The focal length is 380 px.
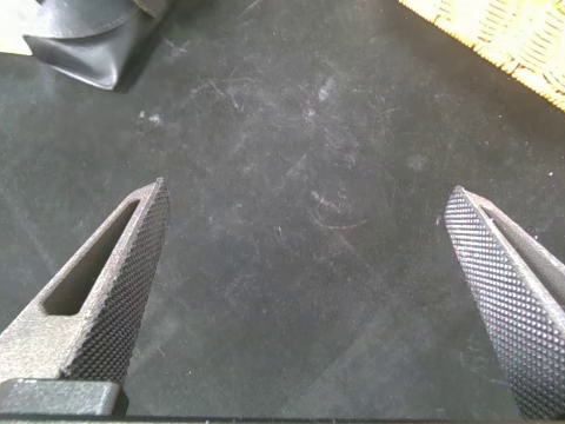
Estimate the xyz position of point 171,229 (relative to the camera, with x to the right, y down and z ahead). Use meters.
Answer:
(-0.077, 0.012, 0.263)

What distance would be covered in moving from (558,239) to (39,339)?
0.842ft

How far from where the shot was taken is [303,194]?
0.25 metres

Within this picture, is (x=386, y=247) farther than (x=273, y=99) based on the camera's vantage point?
No

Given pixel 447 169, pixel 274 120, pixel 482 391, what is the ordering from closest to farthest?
pixel 482 391 → pixel 447 169 → pixel 274 120

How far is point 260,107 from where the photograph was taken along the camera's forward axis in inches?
10.77

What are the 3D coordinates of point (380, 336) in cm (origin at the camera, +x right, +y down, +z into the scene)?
(5.8, 7.4, 22.6)

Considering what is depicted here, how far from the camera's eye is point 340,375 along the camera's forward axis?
224 mm

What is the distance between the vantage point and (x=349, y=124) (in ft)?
0.85

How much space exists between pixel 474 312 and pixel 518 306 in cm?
14.9

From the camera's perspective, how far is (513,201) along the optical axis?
232 mm

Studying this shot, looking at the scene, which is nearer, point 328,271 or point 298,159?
point 328,271

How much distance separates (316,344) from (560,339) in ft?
0.55

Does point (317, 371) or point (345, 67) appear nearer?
point (317, 371)

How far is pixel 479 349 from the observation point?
8.50 inches

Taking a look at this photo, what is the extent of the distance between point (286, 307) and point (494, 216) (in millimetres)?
156

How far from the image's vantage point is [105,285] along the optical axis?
0.09 metres

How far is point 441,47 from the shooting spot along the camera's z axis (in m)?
0.26

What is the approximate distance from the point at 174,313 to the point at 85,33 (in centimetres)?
20.6

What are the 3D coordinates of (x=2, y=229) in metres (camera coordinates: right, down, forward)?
(-0.212, 0.013, 0.285)

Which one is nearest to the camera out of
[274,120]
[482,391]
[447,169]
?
[482,391]

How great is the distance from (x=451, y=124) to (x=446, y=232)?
0.235 feet

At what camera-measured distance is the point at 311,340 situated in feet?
0.76
